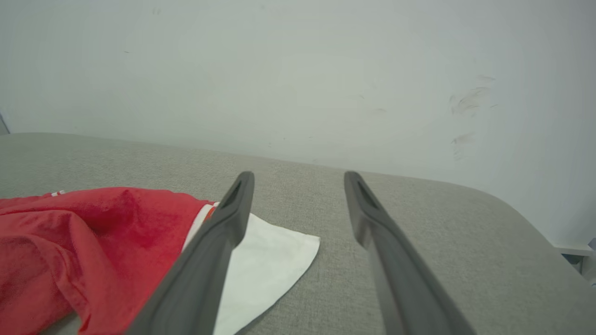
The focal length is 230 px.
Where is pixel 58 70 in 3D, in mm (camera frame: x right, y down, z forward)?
(-686, -270, 613)

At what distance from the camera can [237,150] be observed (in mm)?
643

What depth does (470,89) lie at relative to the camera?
0.49 m

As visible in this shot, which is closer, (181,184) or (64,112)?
(181,184)

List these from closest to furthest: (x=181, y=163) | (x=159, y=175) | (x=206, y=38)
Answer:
(x=159, y=175), (x=181, y=163), (x=206, y=38)

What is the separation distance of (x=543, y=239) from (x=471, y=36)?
39.3cm

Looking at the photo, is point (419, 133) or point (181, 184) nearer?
point (181, 184)

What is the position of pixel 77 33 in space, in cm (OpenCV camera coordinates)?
(-57.1, -34.3, 55.7)

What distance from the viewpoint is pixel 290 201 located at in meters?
0.31

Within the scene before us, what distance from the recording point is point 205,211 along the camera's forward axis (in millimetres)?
232

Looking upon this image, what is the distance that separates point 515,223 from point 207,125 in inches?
26.49

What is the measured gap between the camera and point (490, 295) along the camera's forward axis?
0.21m

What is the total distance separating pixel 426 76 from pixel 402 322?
0.56m

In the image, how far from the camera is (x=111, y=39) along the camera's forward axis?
552mm

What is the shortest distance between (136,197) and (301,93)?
42.0 cm

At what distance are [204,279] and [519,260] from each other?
35.4 cm

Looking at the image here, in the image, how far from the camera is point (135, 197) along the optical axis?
0.732ft

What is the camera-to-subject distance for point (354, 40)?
479 mm

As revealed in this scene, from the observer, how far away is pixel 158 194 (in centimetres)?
23.6

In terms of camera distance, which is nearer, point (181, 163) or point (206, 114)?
point (181, 163)

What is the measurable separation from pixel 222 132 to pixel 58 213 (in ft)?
1.53

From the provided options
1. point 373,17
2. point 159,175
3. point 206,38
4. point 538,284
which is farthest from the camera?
point 206,38

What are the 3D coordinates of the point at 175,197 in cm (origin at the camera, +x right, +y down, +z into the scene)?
(-12.8, 3.5, 23.9)
